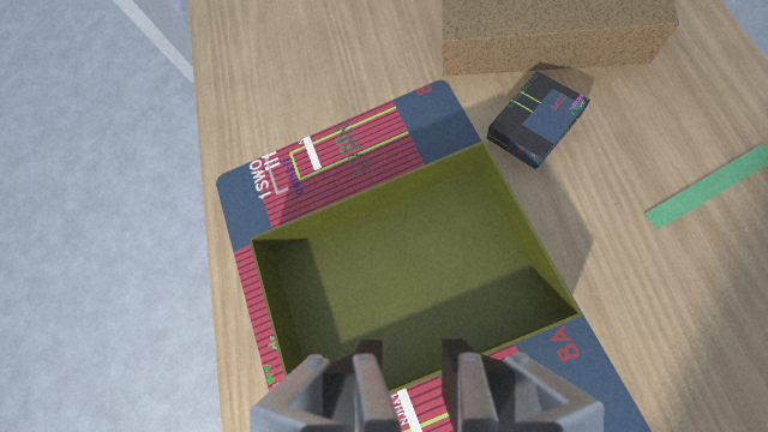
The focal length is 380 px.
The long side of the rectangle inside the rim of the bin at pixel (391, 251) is 26.2 cm.
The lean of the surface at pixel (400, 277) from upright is 90 deg.
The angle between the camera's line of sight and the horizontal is 69 deg.
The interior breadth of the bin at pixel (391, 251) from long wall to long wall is 18.5 cm.
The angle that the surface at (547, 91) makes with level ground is 0 deg.
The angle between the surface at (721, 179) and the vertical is 90 deg.
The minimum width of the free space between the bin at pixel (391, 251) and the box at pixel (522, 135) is 3.4 cm.
